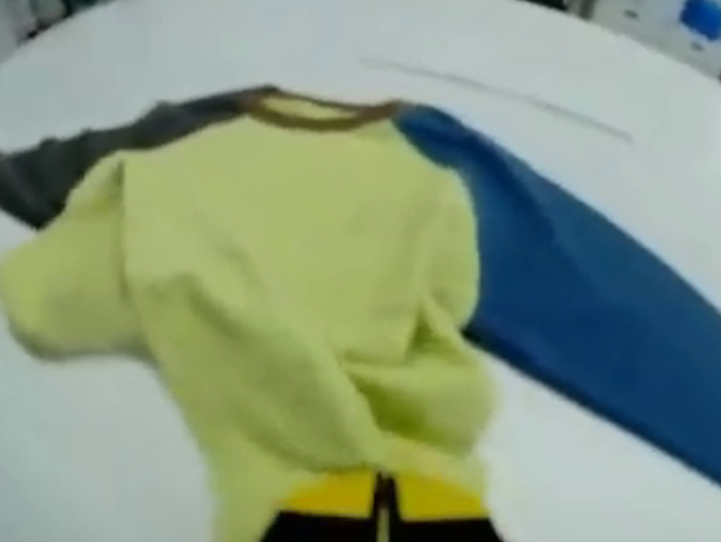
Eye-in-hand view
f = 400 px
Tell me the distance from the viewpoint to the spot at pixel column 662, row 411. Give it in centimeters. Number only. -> 14.7
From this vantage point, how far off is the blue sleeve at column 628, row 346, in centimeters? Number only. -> 17.1
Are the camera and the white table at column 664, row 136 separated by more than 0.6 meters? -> no
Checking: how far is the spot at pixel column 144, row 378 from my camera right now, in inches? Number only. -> 6.5
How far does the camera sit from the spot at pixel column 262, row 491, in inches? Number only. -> 4.8
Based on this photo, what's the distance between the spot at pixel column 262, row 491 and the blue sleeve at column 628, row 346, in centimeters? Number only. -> 18.4
